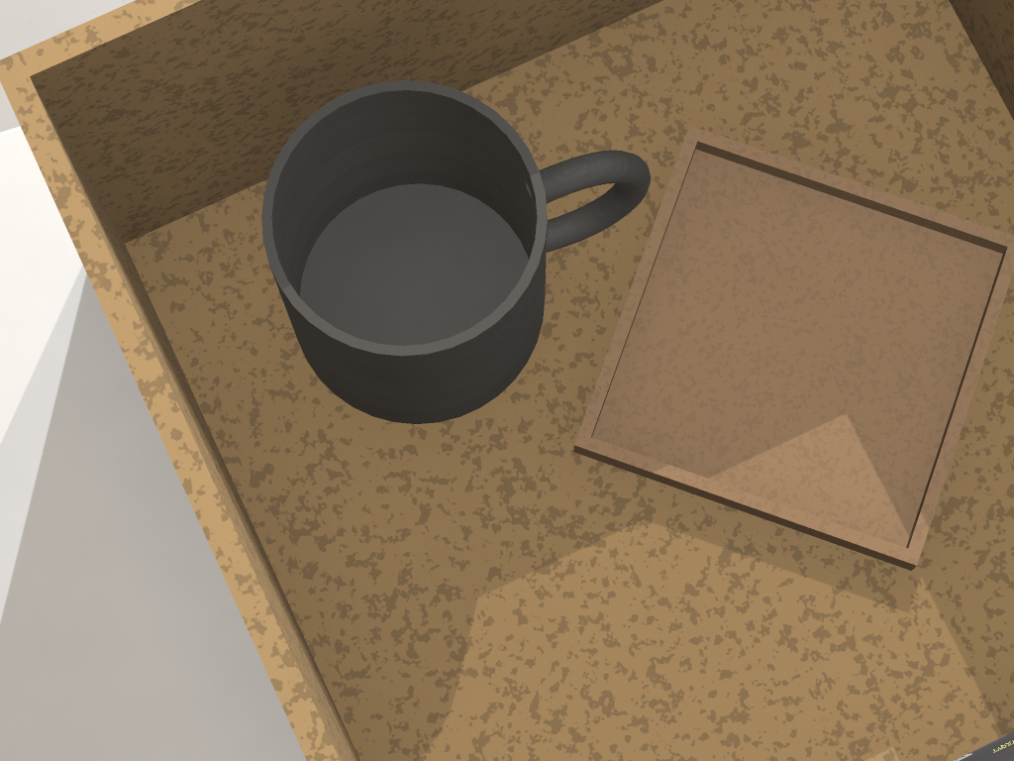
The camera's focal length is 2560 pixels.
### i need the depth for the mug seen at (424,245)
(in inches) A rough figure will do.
33

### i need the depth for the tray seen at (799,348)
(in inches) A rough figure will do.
33

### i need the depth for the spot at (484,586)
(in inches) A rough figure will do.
32

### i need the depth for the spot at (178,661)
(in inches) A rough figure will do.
32

